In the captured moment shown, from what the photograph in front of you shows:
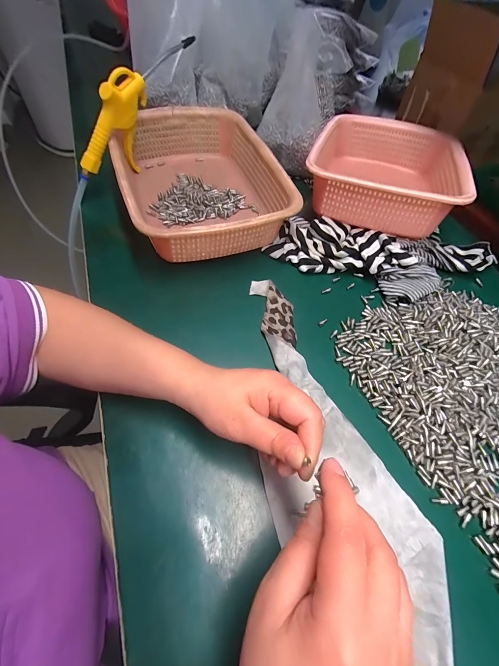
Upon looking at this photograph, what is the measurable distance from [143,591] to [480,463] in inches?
12.31

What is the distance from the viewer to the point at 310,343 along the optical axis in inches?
13.72

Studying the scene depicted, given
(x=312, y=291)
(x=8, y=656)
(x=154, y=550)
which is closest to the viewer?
(x=8, y=656)

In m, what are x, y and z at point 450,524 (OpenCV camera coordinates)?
(0.175, 0.167, 0.259)

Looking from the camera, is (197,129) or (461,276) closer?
(461,276)

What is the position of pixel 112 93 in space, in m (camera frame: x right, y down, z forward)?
(-0.179, -0.312, 0.388)

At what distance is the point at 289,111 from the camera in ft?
1.53

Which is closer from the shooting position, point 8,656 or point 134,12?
point 8,656

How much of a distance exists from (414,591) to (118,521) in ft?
0.78

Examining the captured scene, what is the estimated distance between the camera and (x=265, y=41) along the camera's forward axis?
58.5 cm

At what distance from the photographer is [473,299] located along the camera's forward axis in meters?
0.41

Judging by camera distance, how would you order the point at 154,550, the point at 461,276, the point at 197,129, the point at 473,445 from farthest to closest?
1. the point at 197,129
2. the point at 461,276
3. the point at 473,445
4. the point at 154,550

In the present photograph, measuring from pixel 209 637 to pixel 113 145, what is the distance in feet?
1.79

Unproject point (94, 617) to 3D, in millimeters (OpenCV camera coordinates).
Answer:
(-120, 221, 231)

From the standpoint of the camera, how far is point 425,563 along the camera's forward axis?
0.24 metres

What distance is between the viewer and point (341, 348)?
0.35 meters

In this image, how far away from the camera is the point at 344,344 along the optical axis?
352mm

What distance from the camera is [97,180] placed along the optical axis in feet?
1.47

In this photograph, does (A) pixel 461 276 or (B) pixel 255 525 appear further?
(A) pixel 461 276

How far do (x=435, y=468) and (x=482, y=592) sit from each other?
0.297ft

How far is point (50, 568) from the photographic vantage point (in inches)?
8.26

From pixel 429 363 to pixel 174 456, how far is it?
291 mm

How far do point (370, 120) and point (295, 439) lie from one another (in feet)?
1.95
